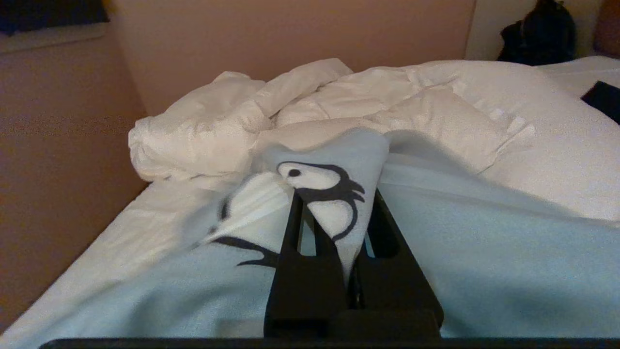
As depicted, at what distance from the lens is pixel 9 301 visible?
1.355 metres

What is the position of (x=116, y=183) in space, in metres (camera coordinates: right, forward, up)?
(-1.299, 2.022, -0.046)

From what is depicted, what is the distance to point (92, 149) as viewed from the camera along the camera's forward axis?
185.8cm

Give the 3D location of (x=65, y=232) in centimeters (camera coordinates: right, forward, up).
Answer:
(-132.8, 164.1, -29.8)

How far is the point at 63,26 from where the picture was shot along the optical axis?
5.516ft

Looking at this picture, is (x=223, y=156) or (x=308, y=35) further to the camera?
(x=308, y=35)

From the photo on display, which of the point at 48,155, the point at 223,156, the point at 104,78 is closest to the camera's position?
the point at 223,156

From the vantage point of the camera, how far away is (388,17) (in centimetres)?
200.9

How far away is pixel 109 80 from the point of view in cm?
205.0

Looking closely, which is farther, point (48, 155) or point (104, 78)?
point (104, 78)

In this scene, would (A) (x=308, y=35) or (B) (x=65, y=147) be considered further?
(A) (x=308, y=35)

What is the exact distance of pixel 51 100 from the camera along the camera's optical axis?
5.348 feet

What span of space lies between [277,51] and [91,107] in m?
1.219

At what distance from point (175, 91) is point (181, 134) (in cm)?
141.6

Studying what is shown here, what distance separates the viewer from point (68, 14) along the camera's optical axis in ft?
5.454

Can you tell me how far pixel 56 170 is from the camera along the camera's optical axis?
1.625m

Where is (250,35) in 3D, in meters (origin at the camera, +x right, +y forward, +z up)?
(-0.424, 2.065, 0.942)

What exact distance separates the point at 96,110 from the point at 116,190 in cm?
51.8

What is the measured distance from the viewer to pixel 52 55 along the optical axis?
5.449 feet

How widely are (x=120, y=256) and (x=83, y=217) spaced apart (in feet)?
3.961

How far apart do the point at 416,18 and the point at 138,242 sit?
2024 mm

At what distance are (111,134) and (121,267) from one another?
1.561 meters

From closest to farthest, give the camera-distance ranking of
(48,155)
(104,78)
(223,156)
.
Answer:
1. (223,156)
2. (48,155)
3. (104,78)
